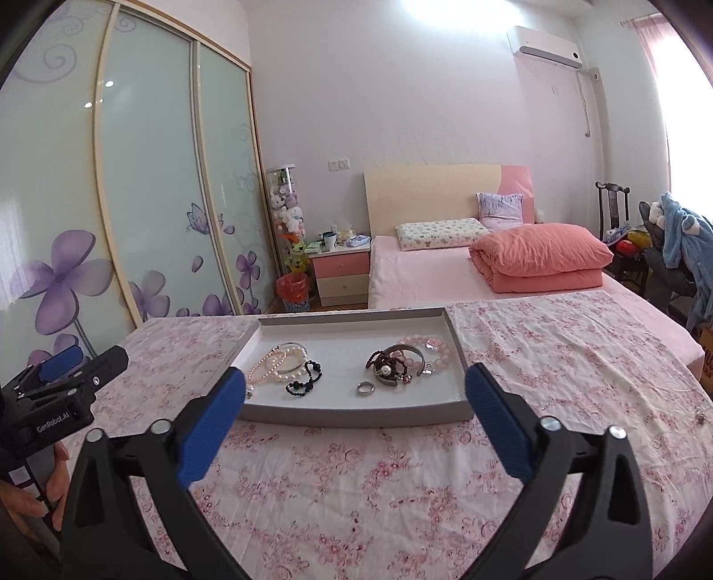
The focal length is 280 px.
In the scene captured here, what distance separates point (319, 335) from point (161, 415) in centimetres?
29.4

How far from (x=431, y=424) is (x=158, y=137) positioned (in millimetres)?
1617

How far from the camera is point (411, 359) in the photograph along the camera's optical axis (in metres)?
0.353

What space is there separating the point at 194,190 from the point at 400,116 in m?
1.683

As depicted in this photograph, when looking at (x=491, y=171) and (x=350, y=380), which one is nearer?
(x=350, y=380)

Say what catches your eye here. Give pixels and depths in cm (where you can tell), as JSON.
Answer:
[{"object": "floral tablecloth", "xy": [579, 357], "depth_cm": 29.1}, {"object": "grey tray", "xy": [357, 416], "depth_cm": 26.1}, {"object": "black bead bracelet", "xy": [308, 383]}, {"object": "silver ring", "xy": [366, 388]}, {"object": "small bead", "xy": [702, 417]}]

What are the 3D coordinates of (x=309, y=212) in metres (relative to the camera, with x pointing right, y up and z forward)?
(-0.407, 0.677, 2.322)

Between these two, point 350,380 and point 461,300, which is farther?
point 461,300

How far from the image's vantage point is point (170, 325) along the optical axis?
0.576m

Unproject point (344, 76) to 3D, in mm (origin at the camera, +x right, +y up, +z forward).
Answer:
(-100, 1808, 1828)

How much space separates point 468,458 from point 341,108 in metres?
2.432

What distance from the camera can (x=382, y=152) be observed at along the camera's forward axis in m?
2.081

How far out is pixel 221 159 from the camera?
1580 mm

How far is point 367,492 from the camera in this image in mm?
199

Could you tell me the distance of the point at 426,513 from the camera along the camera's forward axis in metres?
0.169

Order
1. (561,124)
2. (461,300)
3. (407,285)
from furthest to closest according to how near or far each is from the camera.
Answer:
(561,124) > (407,285) > (461,300)

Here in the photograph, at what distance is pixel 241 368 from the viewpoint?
39.3 centimetres

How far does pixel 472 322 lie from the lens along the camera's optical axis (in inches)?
17.09
